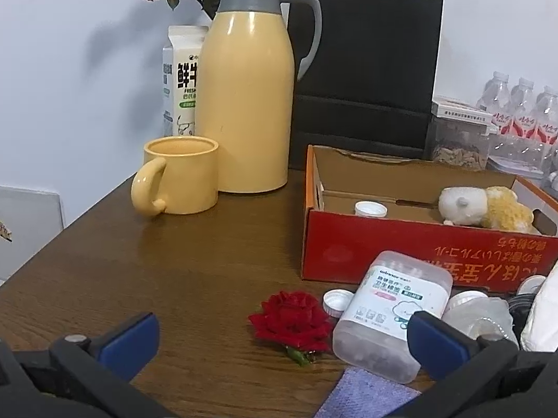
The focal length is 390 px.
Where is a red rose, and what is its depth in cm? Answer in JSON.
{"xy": [292, 322], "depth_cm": 25.3}
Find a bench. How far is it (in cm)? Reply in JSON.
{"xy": [193, 257], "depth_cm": 37.6}
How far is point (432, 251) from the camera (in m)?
0.322
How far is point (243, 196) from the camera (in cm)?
52.4
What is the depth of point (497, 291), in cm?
33.9
